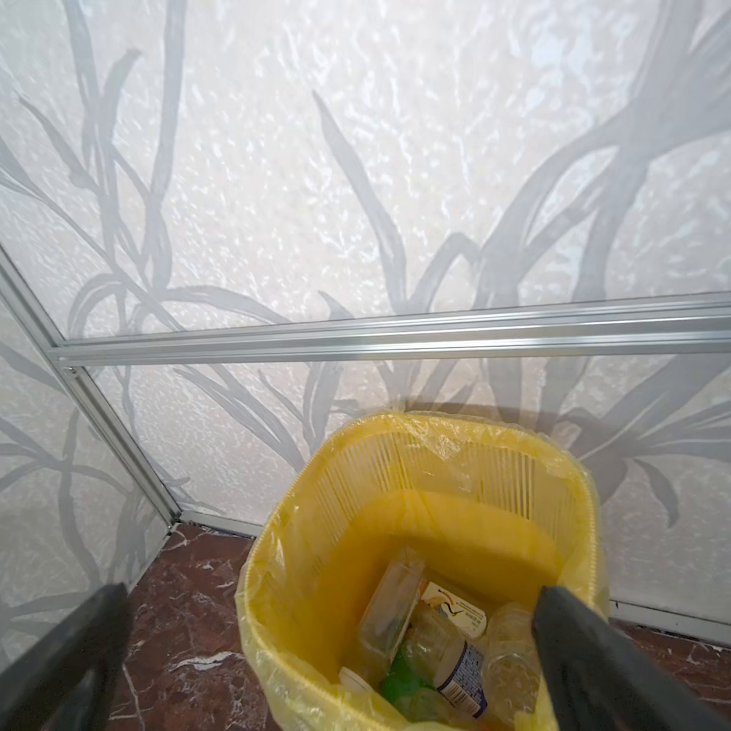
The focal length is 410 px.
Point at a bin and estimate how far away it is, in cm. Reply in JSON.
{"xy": [469, 491], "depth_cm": 43.2}
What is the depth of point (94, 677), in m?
0.08
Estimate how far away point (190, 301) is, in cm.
53.3
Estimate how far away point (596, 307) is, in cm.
33.7
